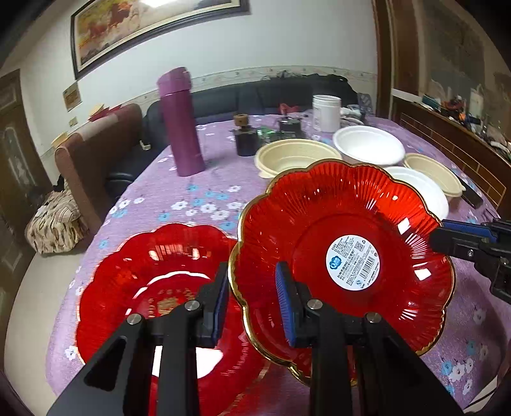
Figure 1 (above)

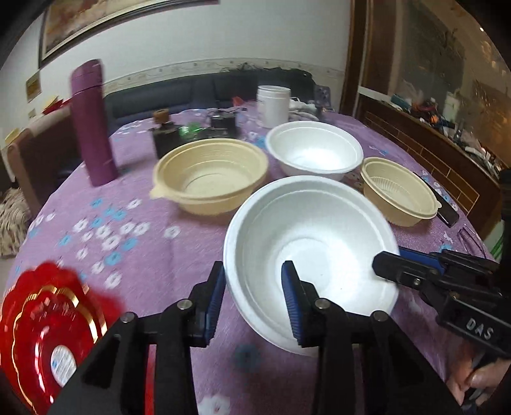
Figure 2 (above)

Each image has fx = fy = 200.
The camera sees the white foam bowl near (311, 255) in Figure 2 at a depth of 0.160 metres.
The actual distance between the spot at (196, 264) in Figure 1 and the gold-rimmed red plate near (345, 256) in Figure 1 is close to 0.155 metres.
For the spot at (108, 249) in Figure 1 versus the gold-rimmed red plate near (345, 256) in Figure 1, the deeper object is the spot at (108, 249) in Figure 1.
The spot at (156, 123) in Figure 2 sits 0.310 metres from the camera.
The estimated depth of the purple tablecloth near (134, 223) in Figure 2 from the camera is 0.217 metres.
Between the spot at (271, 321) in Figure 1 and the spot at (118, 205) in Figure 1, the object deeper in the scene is the spot at (118, 205) in Figure 1.
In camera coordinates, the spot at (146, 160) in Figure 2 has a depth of 0.340 metres.
